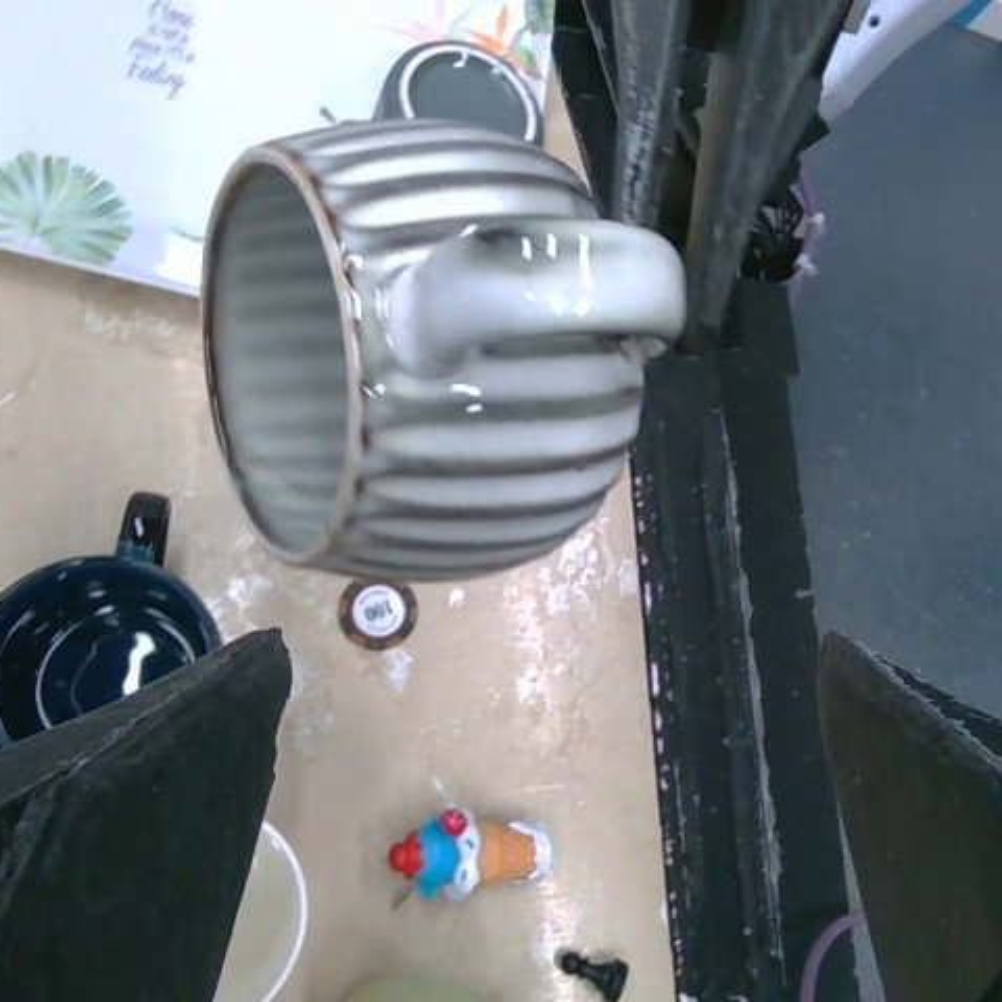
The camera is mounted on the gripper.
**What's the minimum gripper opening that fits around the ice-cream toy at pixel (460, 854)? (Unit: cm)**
3.6 centimeters

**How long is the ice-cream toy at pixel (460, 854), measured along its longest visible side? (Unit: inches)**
2.8 inches

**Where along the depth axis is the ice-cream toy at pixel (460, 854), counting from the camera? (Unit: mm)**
412 millimeters

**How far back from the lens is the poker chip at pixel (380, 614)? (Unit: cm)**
45.9 centimeters

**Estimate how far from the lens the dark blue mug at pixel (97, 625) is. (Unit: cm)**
39.9 centimeters

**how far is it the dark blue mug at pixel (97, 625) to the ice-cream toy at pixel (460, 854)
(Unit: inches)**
7.6 inches

